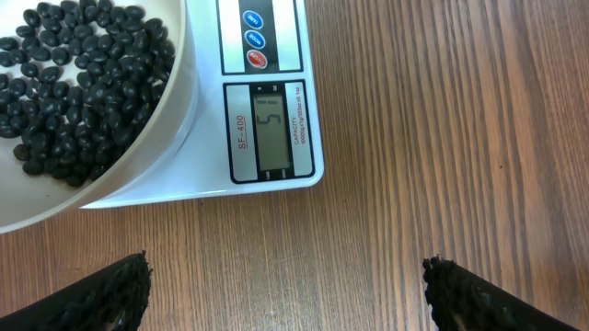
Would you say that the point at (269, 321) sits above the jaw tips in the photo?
no
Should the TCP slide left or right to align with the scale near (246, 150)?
left
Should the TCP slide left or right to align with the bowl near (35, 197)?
left
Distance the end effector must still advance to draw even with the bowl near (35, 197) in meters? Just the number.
0.065
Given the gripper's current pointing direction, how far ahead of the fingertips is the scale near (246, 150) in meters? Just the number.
0.112
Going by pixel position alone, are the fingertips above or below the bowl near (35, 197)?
below
